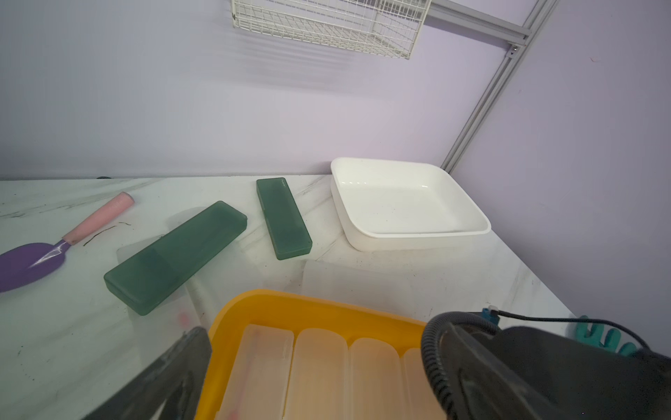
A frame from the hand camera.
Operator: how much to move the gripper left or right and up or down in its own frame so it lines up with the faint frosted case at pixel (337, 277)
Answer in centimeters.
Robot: Right: 1.1cm and down: 19.8cm
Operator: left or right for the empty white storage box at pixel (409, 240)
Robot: Right
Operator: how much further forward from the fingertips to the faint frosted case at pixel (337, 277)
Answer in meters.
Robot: About 0.250m
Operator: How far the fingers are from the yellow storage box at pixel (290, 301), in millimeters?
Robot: About 236mm
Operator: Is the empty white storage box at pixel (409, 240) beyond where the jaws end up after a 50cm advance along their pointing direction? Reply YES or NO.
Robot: NO
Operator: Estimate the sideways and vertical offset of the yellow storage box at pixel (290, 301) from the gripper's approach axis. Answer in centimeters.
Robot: Left: 5.3cm and down: 16.0cm
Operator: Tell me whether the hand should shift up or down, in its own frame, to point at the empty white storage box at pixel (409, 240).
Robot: Down
